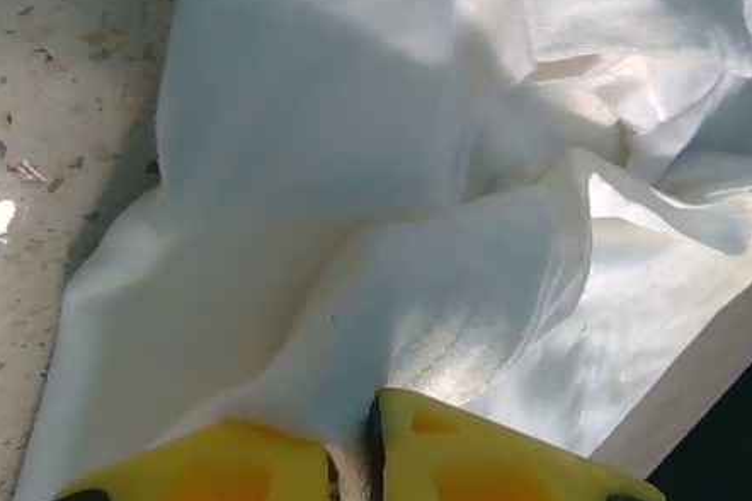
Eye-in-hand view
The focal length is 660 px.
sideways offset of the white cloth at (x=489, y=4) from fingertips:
right: 24 millimeters
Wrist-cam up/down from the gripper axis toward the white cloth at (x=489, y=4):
up
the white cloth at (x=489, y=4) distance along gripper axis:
58 millimeters
